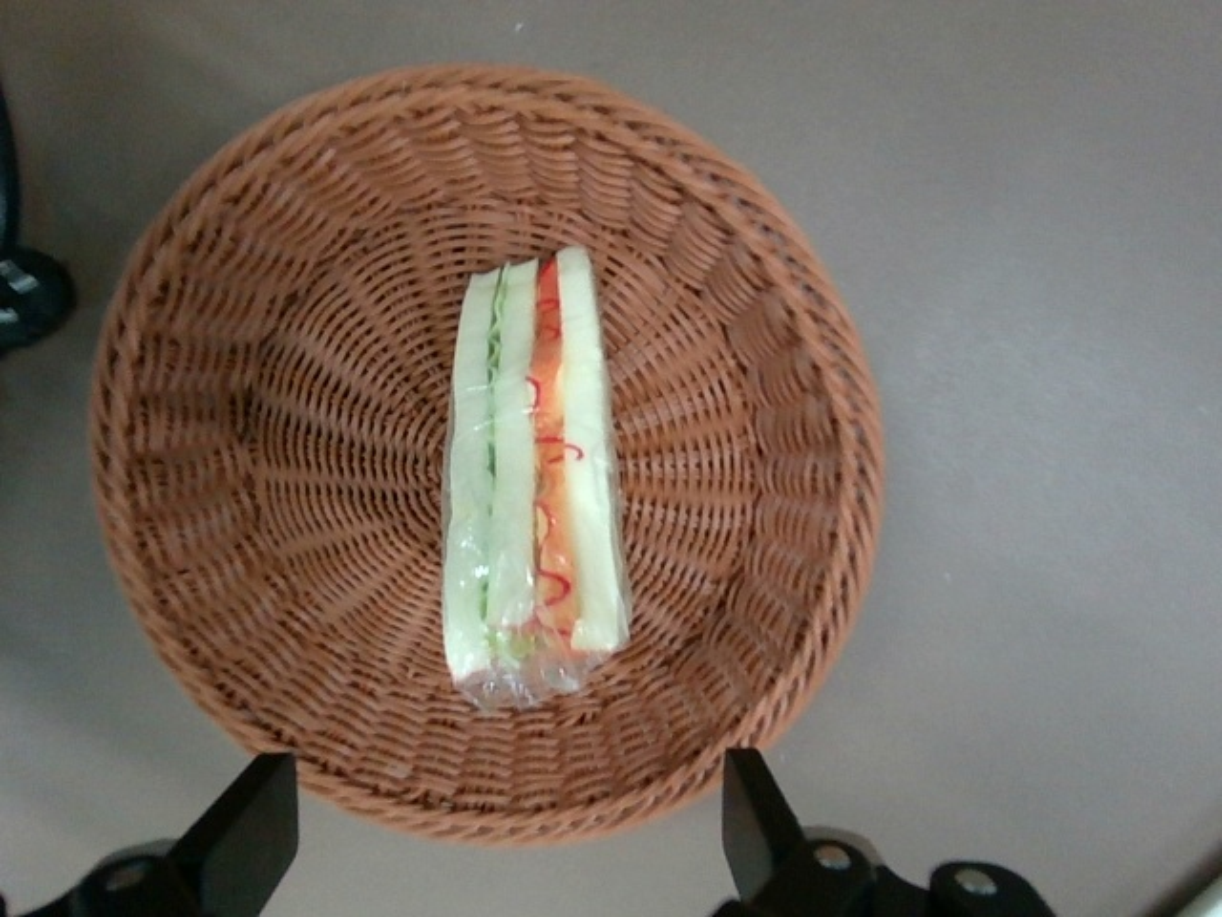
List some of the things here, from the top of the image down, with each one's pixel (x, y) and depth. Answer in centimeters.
brown wicker basket: [268, 407], 30.9 cm
wrapped sandwich: [535, 597], 20.1 cm
black plastic object: [241, 849], 11.2 cm
black plastic object: [779, 868], 9.9 cm

